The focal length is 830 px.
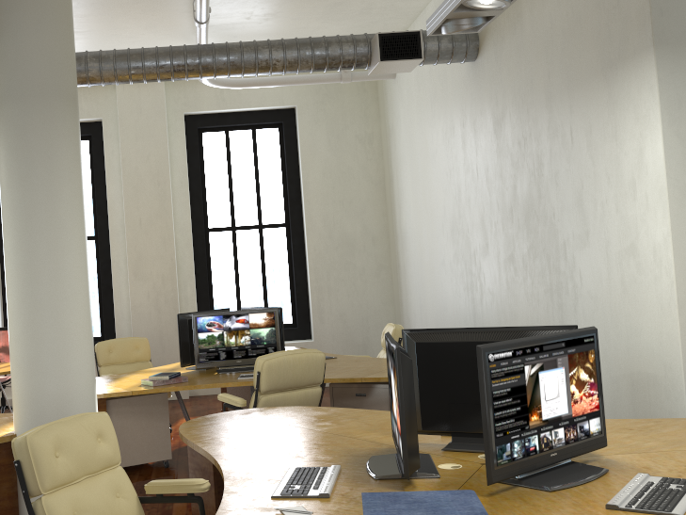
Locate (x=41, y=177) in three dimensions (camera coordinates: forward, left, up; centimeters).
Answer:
(480, 180, 48)

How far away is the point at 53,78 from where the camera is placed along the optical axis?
15.9 ft

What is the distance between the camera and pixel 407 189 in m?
10.8

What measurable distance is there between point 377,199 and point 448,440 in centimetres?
792

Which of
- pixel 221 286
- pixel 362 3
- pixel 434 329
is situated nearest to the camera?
pixel 434 329

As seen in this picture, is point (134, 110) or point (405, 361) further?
point (134, 110)

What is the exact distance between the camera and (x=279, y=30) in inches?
383

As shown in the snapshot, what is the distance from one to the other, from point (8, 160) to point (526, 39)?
4.18 m

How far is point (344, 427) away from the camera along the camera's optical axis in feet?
15.2

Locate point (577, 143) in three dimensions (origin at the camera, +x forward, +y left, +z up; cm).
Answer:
(618, -162, 80)

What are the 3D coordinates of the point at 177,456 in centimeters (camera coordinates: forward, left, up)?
(754, 152, -182)

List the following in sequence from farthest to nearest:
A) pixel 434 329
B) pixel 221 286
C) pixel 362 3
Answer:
1. pixel 221 286
2. pixel 362 3
3. pixel 434 329

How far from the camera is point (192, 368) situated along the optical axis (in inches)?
313

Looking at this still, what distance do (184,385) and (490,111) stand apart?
3648mm

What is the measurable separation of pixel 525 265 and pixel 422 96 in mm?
3293

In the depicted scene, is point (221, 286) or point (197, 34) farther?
point (221, 286)

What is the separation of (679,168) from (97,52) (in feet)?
16.0

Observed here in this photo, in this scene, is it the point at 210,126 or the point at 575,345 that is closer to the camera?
the point at 575,345

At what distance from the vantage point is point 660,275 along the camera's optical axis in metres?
5.28

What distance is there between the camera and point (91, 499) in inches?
140

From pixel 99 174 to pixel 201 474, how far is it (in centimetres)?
760

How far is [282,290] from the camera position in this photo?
64.9 ft

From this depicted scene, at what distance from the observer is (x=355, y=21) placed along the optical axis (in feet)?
31.8
